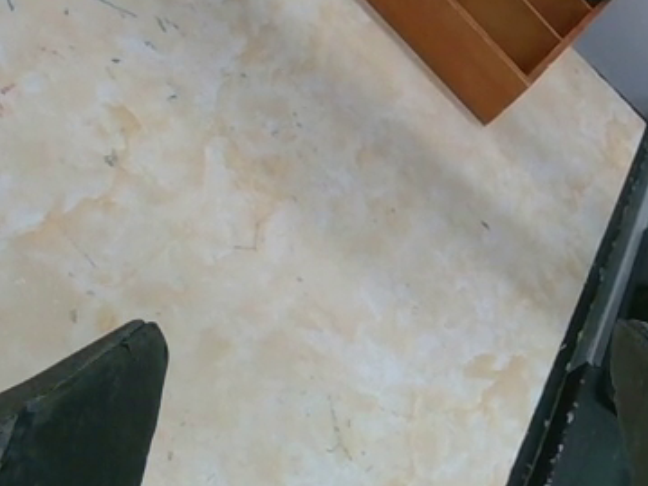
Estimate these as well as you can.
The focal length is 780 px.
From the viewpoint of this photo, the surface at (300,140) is 46 centimeters away.
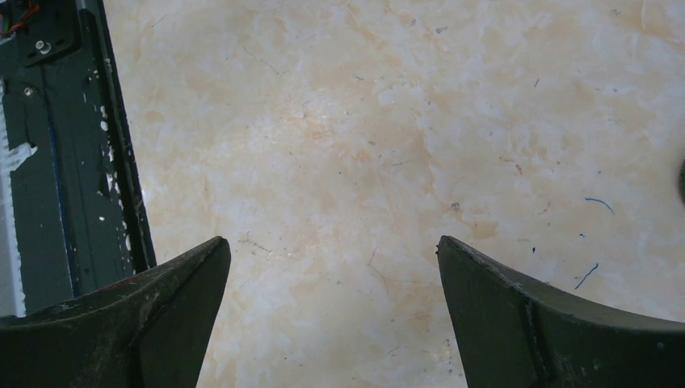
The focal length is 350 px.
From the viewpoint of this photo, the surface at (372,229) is 28 centimeters away.
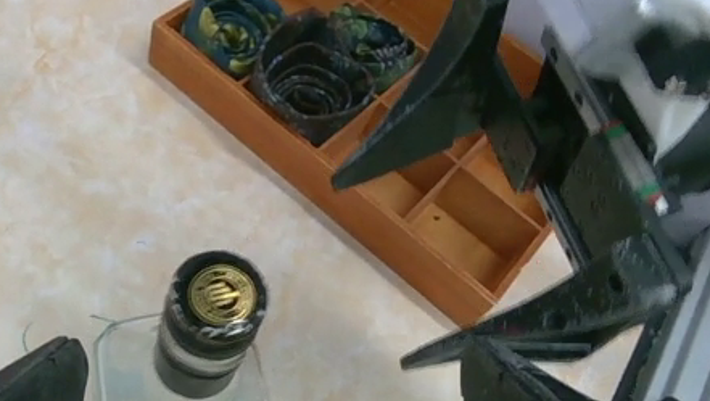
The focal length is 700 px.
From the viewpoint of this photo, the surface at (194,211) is 53 centimeters away.
